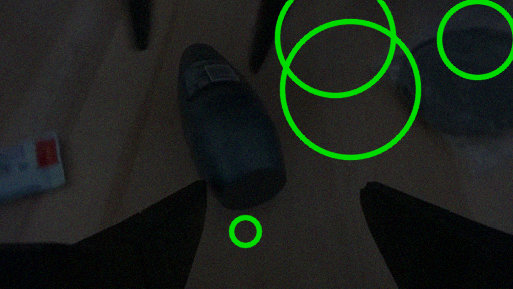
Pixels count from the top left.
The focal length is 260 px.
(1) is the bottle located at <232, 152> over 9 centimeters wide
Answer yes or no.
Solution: no
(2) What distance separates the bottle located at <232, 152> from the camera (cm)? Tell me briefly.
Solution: Depth: 10.7 centimeters.
